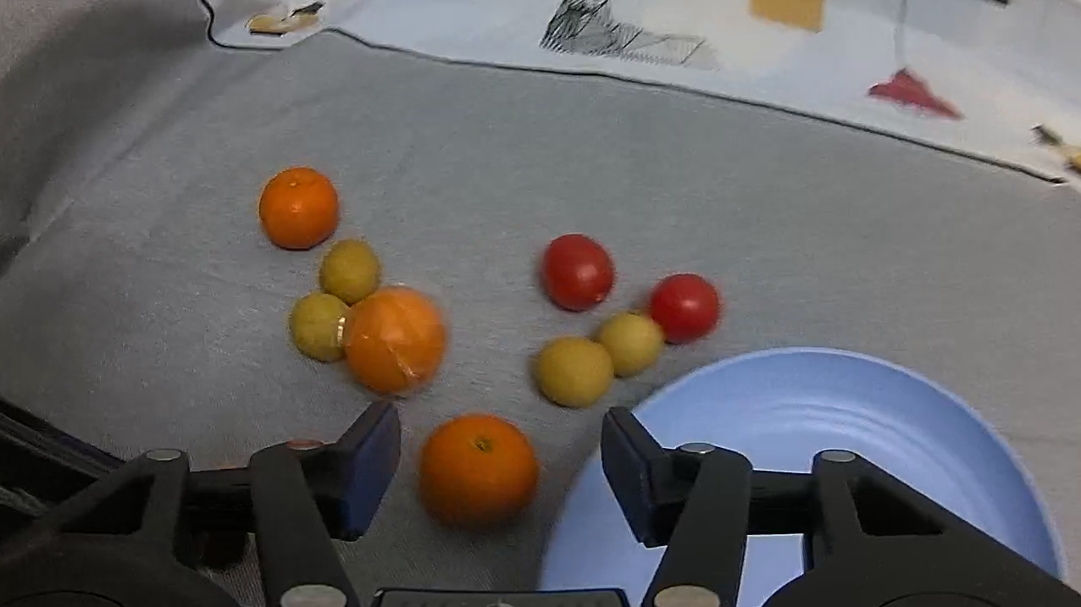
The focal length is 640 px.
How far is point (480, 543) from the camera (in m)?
0.20
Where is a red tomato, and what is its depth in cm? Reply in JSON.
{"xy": [575, 265], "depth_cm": 26.9}
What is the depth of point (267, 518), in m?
0.07
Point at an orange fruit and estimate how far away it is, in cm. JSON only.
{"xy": [476, 468], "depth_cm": 19.5}
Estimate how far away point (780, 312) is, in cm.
27.0
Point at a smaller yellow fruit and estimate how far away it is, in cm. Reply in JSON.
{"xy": [349, 269], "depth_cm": 26.0}
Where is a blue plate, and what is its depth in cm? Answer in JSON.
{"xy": [778, 406], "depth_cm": 22.2}
